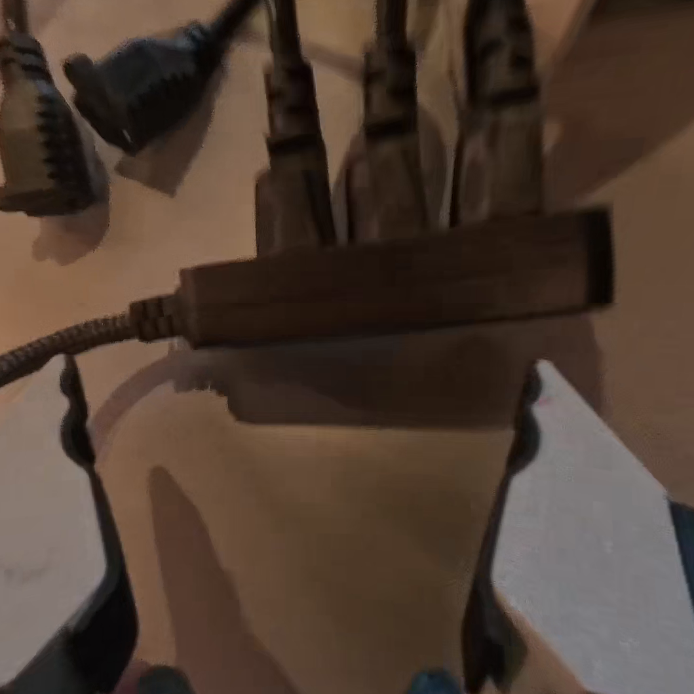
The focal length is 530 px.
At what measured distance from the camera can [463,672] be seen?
14.3 centimetres

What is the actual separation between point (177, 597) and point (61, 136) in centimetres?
17.2

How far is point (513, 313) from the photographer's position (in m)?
0.137

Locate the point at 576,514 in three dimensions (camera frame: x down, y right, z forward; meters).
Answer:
(0.027, 0.035, 0.083)

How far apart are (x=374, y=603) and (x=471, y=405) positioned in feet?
0.226

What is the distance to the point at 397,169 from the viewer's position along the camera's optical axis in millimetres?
149

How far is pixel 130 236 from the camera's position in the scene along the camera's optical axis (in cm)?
21.1

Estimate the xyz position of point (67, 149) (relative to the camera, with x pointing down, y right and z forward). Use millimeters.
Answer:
(-74, -107, 198)

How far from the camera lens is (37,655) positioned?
0.056m

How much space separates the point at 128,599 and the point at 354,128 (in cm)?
19.4

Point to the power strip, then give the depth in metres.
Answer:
(389, 284), 0.142 metres

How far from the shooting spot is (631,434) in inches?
6.54

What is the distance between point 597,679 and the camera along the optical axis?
6.0 centimetres

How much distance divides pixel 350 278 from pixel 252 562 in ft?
0.306

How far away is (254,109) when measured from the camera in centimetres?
22.7
